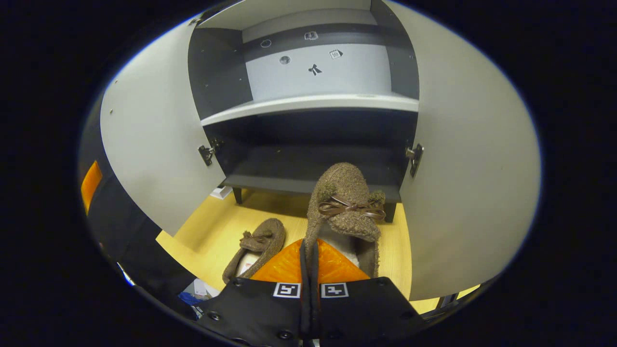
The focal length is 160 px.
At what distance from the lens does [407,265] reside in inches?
9.27

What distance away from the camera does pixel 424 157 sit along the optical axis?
0.584 feet

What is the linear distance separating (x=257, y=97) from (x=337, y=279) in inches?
25.59

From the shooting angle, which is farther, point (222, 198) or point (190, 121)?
point (222, 198)

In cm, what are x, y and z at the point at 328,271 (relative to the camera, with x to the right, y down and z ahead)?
(1.3, 7.4, 8.7)

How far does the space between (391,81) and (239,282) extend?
580mm

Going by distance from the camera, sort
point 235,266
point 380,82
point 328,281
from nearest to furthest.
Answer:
point 328,281
point 235,266
point 380,82

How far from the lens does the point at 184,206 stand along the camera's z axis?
278 millimetres

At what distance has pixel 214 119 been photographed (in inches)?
11.17

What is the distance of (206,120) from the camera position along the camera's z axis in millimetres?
296

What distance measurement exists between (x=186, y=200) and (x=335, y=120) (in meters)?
0.521

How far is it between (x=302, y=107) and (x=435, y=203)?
10.00 inches

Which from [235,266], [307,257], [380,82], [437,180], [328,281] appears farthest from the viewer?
[380,82]

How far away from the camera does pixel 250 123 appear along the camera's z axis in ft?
1.702

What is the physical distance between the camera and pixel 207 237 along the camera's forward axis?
1.221 feet

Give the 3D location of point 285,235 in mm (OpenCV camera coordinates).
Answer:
(-60, 170, 363)

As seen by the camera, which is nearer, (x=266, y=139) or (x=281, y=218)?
(x=281, y=218)

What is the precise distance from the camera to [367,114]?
1.429 feet

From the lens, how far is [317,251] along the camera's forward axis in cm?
11.4

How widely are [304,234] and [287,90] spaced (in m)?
0.531

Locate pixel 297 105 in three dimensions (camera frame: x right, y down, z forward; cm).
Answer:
(-1.9, -13.3, 22.8)

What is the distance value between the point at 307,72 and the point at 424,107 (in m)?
0.413

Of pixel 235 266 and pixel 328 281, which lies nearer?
pixel 328 281
